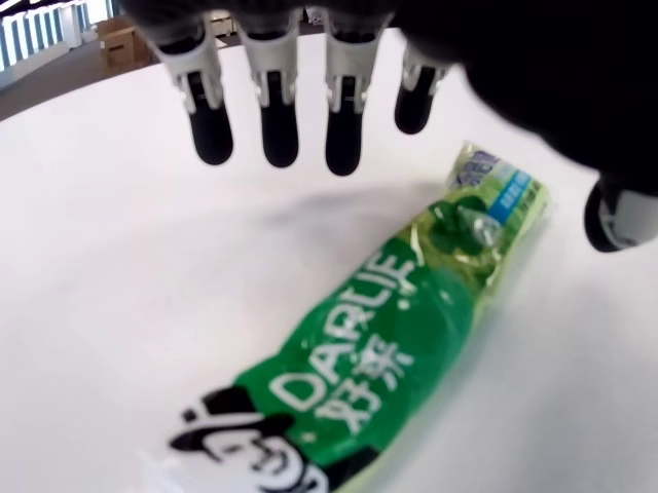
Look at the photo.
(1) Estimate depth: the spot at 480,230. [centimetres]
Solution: 11.2 centimetres
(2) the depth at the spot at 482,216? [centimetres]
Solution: 11.5 centimetres
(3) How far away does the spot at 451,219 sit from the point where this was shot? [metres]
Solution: 0.113 metres
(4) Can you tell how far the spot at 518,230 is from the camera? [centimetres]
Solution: 11.9 centimetres
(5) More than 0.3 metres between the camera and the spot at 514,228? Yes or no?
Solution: No
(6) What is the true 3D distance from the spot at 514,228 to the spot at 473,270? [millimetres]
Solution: 26 millimetres
